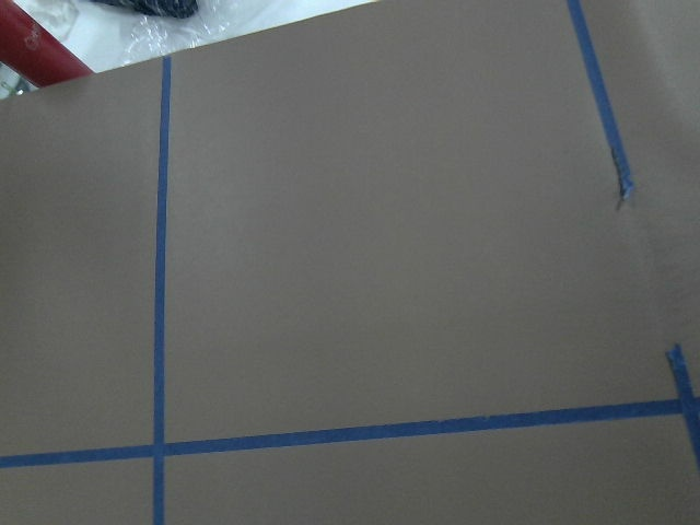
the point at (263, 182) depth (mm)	469
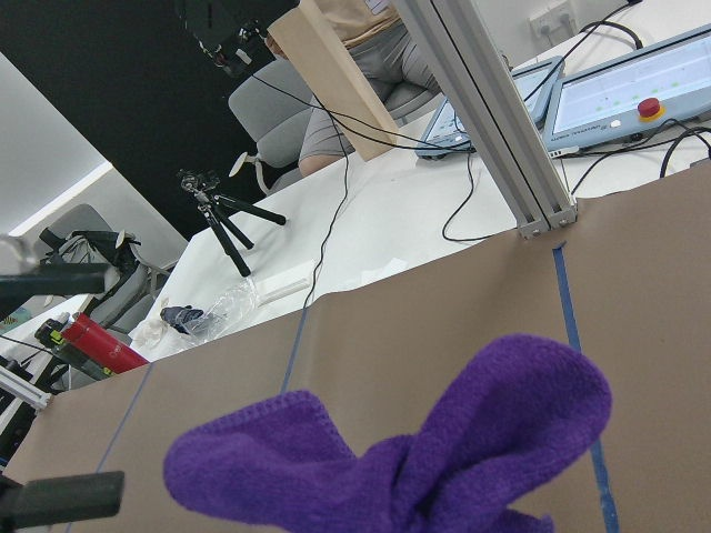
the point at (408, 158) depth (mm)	1214
